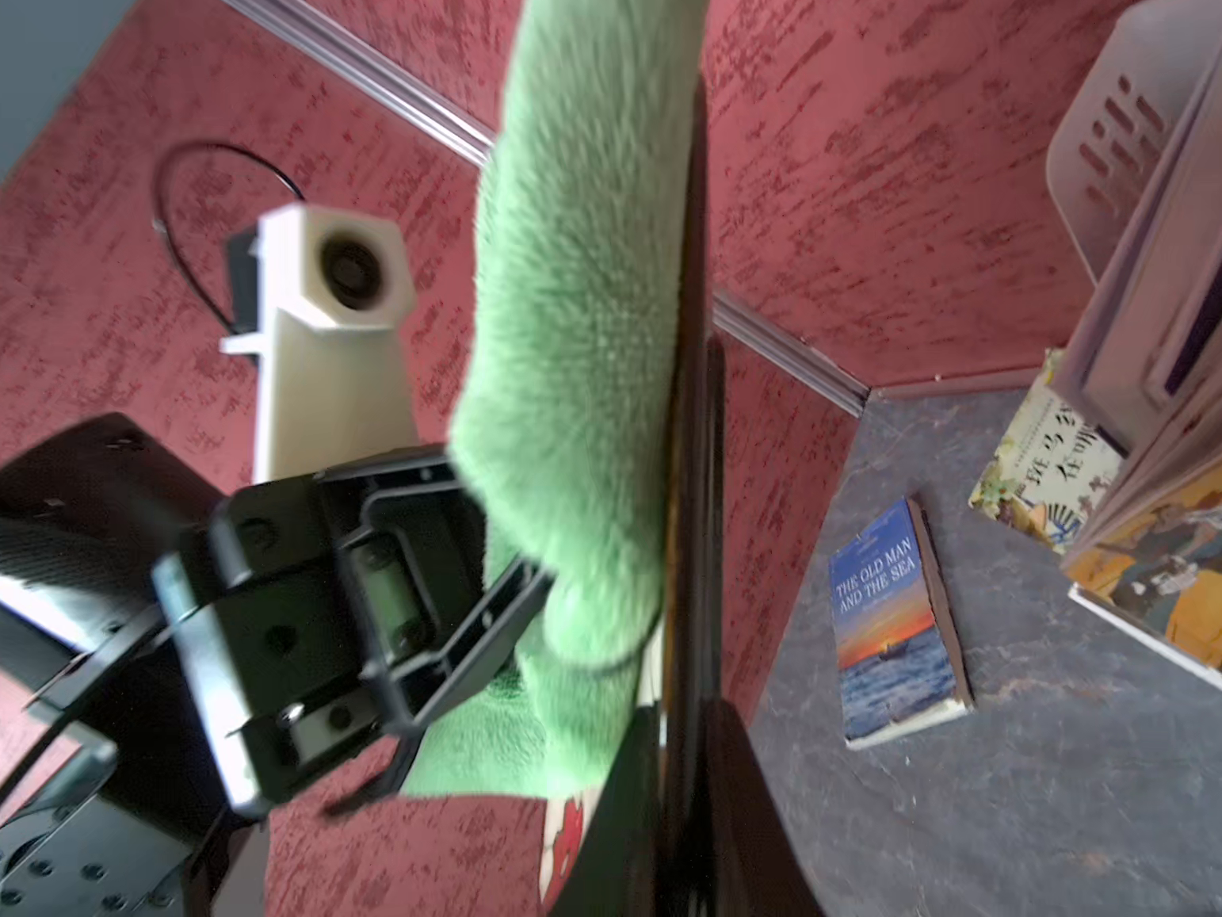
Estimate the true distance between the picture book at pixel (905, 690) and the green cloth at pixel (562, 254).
~560 millimetres

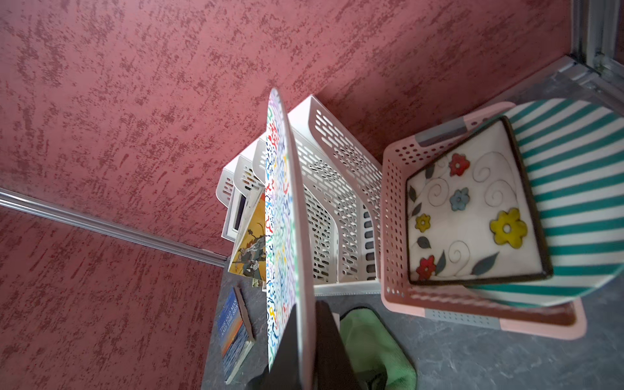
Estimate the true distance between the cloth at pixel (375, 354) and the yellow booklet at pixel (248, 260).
~280 millimetres

